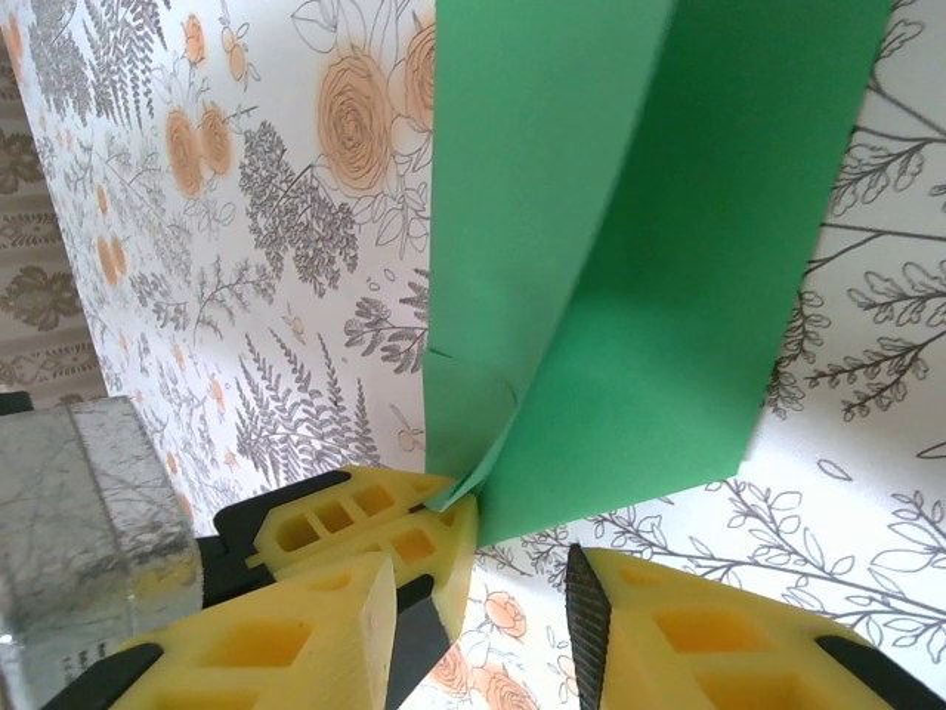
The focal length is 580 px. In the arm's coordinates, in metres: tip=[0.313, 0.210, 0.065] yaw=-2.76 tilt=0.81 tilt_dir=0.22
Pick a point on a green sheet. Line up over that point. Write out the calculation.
Green sheet: at (639, 151)
Going straight down, the gripper lands at: (653, 460)
Offset right in the image: about -0.008 m
Offset up in the image: about 0.065 m
Image right, in the arm's axes = (cos(yaw), sin(yaw)) = (cos(-2.76), sin(-2.76)) = (-0.928, -0.372)
Image up, in the arm's axes = (-sin(yaw), cos(yaw)) = (0.372, -0.928)
Move = offset right * image right + offset up * image up = -0.008 * (-0.928, -0.372) + 0.065 * (0.372, -0.928) = (0.032, -0.057) m
Target = tip + move = (0.313, 0.210) + (0.032, -0.057) = (0.345, 0.153) m
Length of the move = sqrt(0.032^2 + (-0.057)^2) = 0.065 m
Lined up before the move (within 0.02 m)? 0.065 >= 0.02, so no
